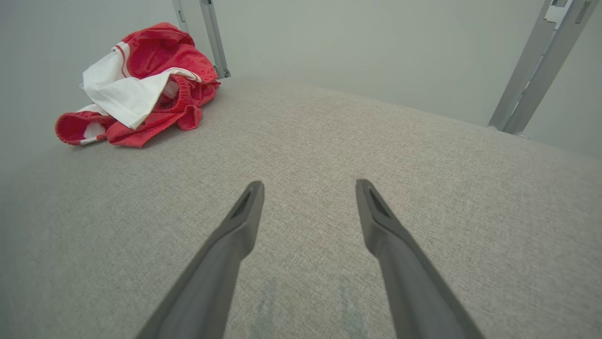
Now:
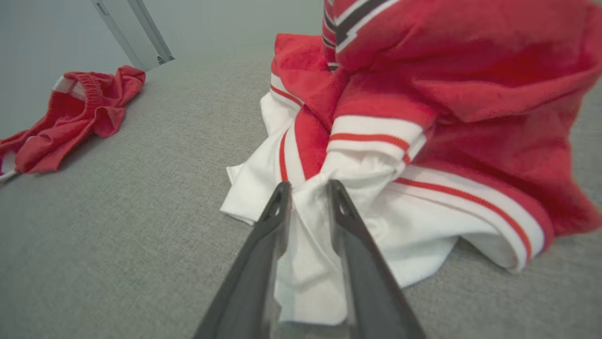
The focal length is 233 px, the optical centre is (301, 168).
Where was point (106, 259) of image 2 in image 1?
[191, 230]
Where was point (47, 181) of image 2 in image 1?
[130, 155]
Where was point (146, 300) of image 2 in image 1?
hidden
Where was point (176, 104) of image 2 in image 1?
[248, 117]
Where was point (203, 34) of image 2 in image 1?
[261, 58]
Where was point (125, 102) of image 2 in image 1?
[201, 105]
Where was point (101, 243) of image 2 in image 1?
[186, 216]
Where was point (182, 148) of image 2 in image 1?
[257, 155]
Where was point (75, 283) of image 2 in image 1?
[161, 243]
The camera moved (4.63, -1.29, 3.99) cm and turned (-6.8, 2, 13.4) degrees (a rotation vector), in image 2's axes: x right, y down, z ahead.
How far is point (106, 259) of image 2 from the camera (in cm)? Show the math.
Match in image 1: (191, 230)
Lens distortion: too large to triangulate
Depth ≈ 15.0 cm
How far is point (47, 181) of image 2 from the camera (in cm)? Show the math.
Match in image 1: (130, 155)
Lens distortion: too large to triangulate
Depth ≈ 23.0 cm
